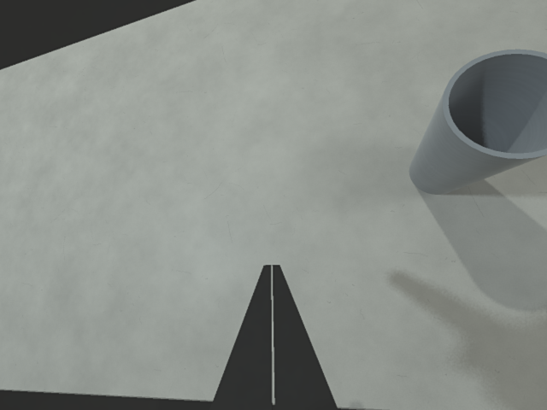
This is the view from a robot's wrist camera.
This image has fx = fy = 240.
Q1. How far apart sideways are the gripper tips and the spot at [408, 263], and in what direction? Round it. Don't use digits.
A1. Right by thirteen centimetres

Q2. If the gripper moves 20 centimetres in the direction it points, is it still short of the spot at [194, 342], or not? Reply YES or NO.
A2. NO

Q3. In the wrist image, what vertical offset does the cup at [488, 116] have from the end effector's pointing axis? Round it. Don't use digits.
A3. Up by eight centimetres

Q4. the spot at [461, 359] less than 39 centimetres from the end effector fingertips
Reply YES or NO.
A4. YES

